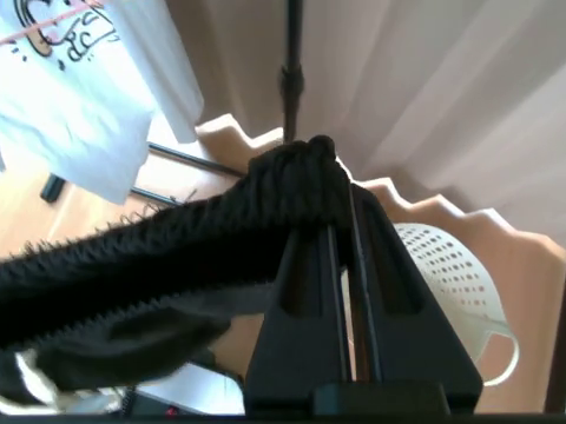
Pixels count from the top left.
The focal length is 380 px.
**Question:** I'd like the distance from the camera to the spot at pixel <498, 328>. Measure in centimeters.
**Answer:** 91 cm

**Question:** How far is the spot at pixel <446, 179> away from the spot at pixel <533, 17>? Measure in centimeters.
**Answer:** 59 cm

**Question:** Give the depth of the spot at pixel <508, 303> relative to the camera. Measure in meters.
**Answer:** 1.27 m

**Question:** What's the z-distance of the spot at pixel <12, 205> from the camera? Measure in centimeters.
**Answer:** 133 cm

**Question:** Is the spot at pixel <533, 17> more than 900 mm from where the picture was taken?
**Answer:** nope

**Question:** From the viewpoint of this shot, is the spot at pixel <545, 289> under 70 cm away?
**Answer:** nope

